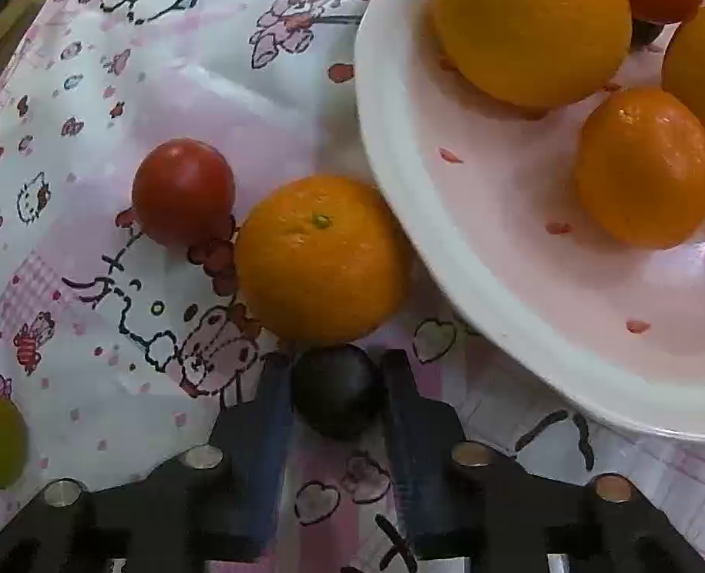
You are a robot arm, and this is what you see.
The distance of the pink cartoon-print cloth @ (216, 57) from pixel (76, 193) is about 6.9 cm.
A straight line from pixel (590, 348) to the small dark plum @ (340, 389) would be 6.1 cm long.
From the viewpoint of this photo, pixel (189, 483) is 7.3 cm away.
